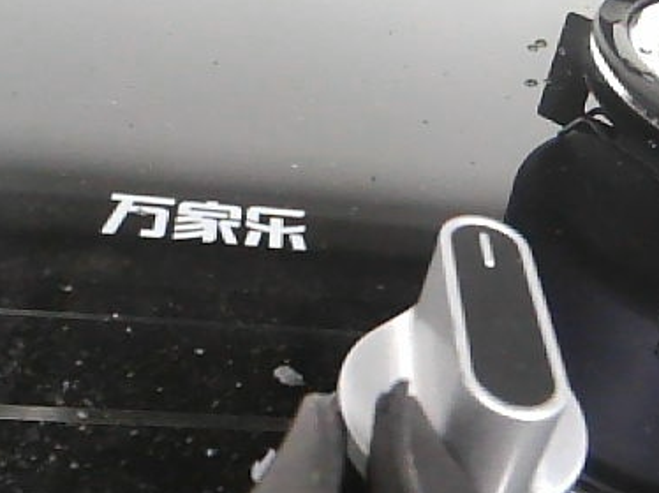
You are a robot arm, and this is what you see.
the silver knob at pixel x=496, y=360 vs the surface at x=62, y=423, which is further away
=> The surface at x=62, y=423
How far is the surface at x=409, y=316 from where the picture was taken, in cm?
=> 14.4 centimeters
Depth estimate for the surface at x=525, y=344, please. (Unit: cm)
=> 12.4 centimeters
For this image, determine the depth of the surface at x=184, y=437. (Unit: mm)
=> 164 millimeters
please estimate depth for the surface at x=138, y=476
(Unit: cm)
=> 15.7 centimeters
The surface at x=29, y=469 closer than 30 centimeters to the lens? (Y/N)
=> Y
